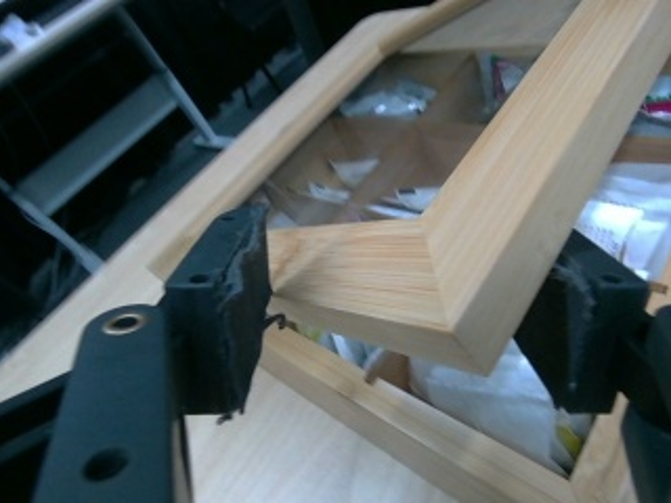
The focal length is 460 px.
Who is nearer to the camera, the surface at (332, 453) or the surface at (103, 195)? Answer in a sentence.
Of the surface at (332, 453) and the surface at (103, 195), the lower depth value goes to the surface at (332, 453).

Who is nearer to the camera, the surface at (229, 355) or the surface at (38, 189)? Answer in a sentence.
Of the surface at (229, 355) and the surface at (38, 189), the lower depth value goes to the surface at (229, 355).

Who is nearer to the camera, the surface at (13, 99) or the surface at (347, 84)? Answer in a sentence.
Of the surface at (13, 99) and the surface at (347, 84), the lower depth value goes to the surface at (347, 84).

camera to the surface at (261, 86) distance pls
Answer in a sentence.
The distance from the camera to the surface at (261, 86) is 2.40 meters.

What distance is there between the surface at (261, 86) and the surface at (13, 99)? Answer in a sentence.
Between the surface at (261, 86) and the surface at (13, 99), the distance is 1.10 meters.

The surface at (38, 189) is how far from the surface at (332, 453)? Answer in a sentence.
Measured in 3D, the distance from the surface at (332, 453) to the surface at (38, 189) is 1.90 meters.

